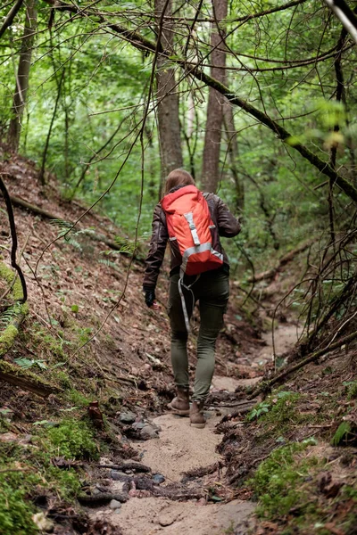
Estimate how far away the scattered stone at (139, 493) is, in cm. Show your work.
Edge pixels: (128, 493), (150, 494)
Actual size ≈ 14.1 cm
Size in the image = √((150 − 128)² + (494 − 493)²) = 22 px
Focal length ≈ 510 px
Depth = focal length × actual size ÷ size in the image = 510 × 14.1 ÷ 22 = 326.9 cm
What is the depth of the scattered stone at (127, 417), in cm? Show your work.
Edge pixels: (118, 417), (136, 417)
Actual size ≈ 16.0 cm
Size in the image = 136 − 118 = 18 px
Depth = focal length × actual size ÷ size in the image = 510 × 16.0 ÷ 18 = 453.3 cm
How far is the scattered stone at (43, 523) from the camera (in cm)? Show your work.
Edge pixels: (37, 512), (49, 532)
Actual size ≈ 11.7 cm
Size in the image = √((49 − 37)² + (532 − 512)²) = 23 px
Depth = focal length × actual size ÷ size in the image = 510 × 11.7 ÷ 23 = 259.4 cm
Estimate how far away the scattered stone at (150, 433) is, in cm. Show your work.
Edge pixels: (139, 432), (158, 432)
Actual size ≈ 16.2 cm
Size in the image = 158 − 139 = 19 px
Depth = focal length × actual size ÷ size in the image = 510 × 16.2 ÷ 19 = 434.8 cm
